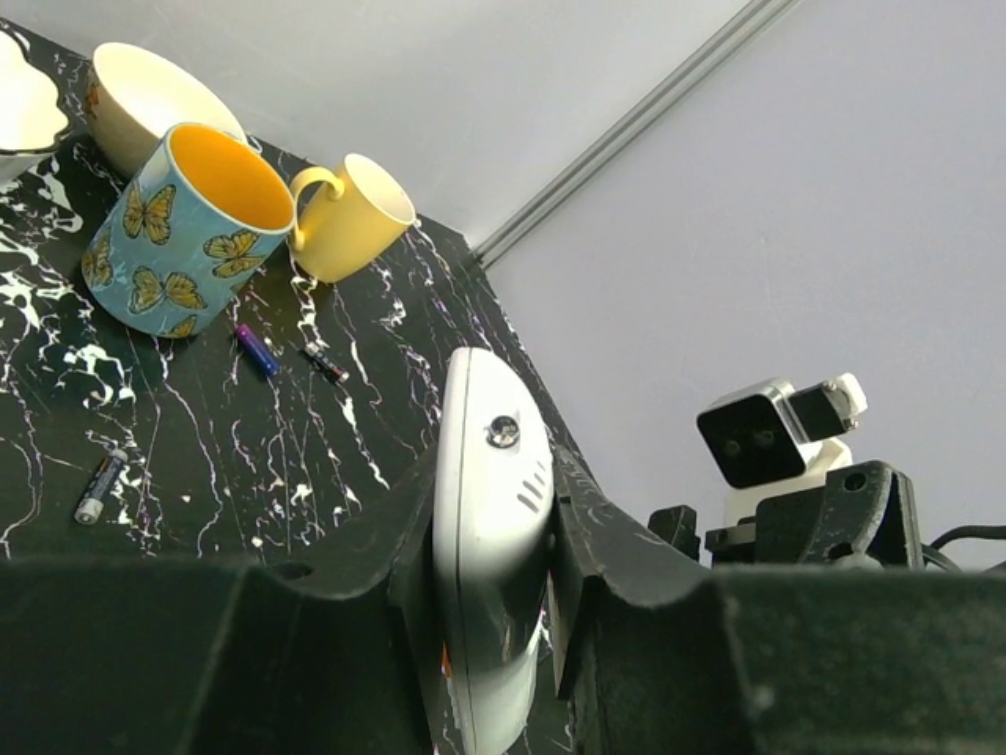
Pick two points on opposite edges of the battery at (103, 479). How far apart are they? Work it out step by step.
Actual size ~ 4.2 cm
Edge pixels: (82, 523), (118, 451)
Size in the image = sqrt((118 - 82)**2 + (523 - 451)**2) = 80 px
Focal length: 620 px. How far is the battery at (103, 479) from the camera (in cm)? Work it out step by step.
Distance = focal length * actual size / size in the image = 620 * 4.2 / 80 = 32.5 cm
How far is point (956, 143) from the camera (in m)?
0.674
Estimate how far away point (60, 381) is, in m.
0.336
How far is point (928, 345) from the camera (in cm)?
67.1
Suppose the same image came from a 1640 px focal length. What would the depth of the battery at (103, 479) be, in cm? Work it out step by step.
Distance = focal length * actual size / size in the image = 1640 * 4.2 / 80 = 86.1 cm
